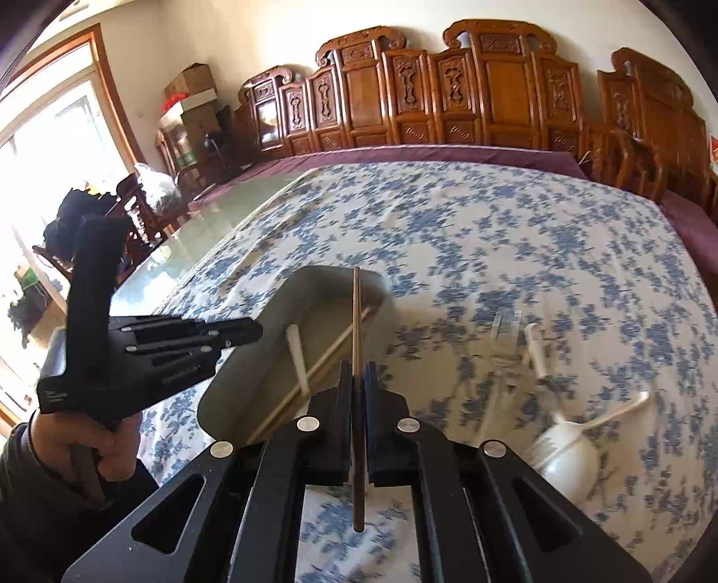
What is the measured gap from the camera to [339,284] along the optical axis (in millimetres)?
310

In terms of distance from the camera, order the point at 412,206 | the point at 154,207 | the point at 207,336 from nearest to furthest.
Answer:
the point at 207,336 < the point at 412,206 < the point at 154,207

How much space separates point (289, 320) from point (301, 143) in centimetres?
151.3

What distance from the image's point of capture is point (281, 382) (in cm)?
27.0

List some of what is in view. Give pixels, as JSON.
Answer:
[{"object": "brown chopstick", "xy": [356, 314]}, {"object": "white fork", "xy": [615, 412]}]

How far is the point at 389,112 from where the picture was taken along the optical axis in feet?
3.65

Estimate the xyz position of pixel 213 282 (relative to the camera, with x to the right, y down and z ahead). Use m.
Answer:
(-0.258, -0.037, 0.450)

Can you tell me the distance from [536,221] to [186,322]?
1.564ft

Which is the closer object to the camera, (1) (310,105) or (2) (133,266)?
(2) (133,266)

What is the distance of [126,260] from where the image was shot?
0.98 m

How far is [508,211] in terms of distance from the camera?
0.40 metres

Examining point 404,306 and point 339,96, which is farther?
point 339,96

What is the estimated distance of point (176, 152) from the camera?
1.43 metres

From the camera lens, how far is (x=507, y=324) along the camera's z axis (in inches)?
9.97

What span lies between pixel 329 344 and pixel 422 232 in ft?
0.72

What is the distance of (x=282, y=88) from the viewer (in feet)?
4.15

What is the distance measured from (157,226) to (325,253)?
1491 millimetres

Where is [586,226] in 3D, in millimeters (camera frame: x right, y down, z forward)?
(378, -126, 326)
